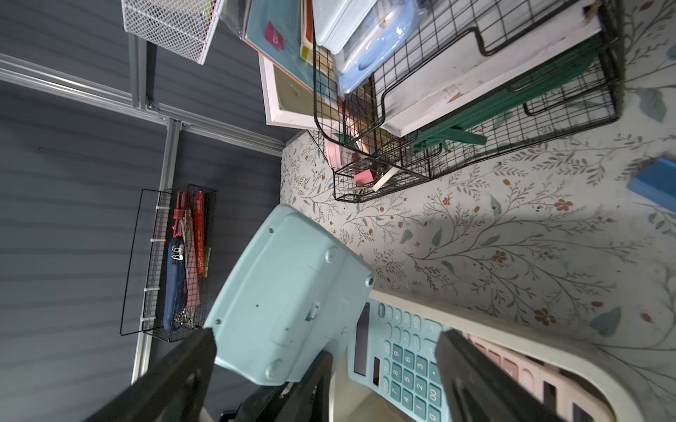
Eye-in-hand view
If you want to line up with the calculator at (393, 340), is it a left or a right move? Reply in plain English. With the gripper as reference, the calculator at (393, 340) sits to the right.
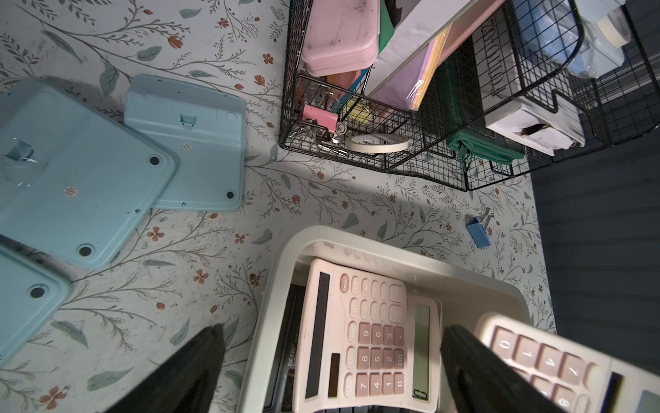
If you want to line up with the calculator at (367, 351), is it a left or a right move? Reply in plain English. With the gripper as reference, the calculator at (367, 351) sits to the right.
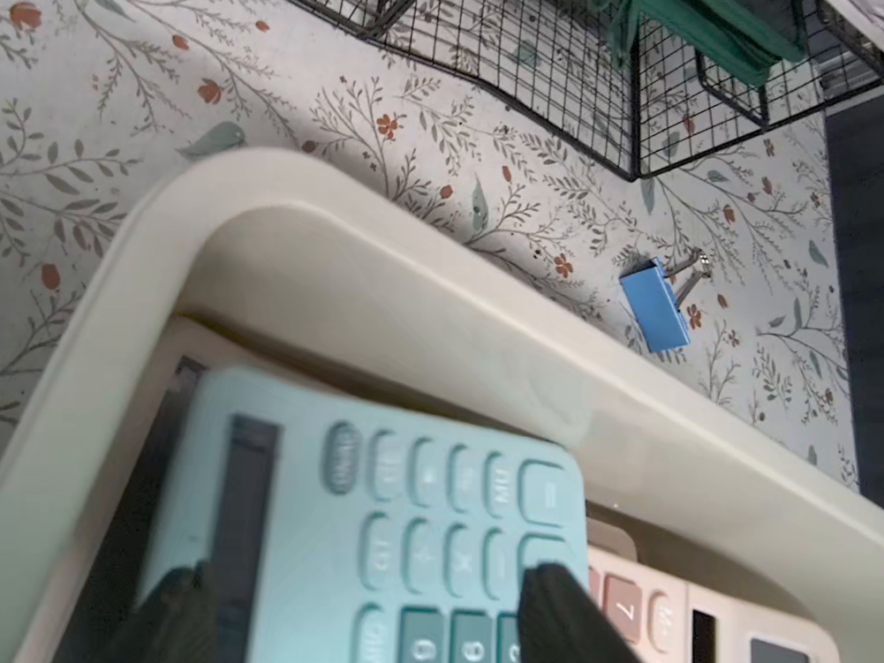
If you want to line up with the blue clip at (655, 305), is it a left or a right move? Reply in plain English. With the gripper as reference, the blue clip at (655, 305) sits to the right.
